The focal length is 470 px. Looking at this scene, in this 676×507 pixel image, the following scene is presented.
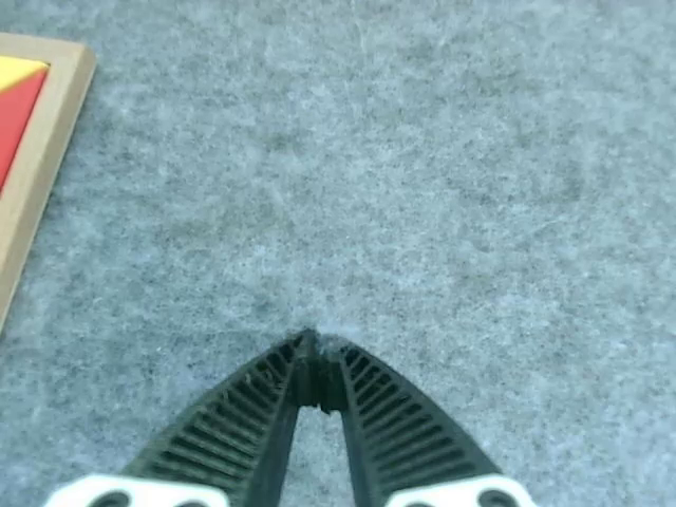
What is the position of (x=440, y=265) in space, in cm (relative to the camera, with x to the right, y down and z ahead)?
(3.0, 0.4, 15.3)

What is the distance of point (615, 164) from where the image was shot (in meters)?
0.161

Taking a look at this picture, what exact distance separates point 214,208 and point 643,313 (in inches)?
5.51

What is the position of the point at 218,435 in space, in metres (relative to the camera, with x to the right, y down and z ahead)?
(-0.024, 0.034, 0.089)

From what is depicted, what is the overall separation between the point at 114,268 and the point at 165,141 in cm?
4.7

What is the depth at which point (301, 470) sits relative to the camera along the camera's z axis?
0.447 ft

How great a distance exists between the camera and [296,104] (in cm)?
17.0

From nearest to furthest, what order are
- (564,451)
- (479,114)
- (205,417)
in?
(205,417), (564,451), (479,114)

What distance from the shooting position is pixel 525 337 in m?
0.146

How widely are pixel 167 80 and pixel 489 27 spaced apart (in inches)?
4.71

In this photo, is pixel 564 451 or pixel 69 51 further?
pixel 69 51

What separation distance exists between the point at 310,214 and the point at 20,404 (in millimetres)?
105

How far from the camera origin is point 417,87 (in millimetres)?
171

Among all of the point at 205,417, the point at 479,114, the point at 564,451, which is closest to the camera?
the point at 205,417

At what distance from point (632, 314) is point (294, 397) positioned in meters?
0.108

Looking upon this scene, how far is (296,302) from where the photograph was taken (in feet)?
0.492

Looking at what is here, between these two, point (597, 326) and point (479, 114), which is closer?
point (597, 326)

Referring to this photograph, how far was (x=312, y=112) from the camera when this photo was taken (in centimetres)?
16.8

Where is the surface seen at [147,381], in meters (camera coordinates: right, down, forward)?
(-0.061, 0.039, 0.144)

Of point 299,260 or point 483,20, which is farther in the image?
point 483,20

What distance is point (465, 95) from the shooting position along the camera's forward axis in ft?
0.555

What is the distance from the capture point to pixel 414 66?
17.3 centimetres

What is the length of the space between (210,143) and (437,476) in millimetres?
130
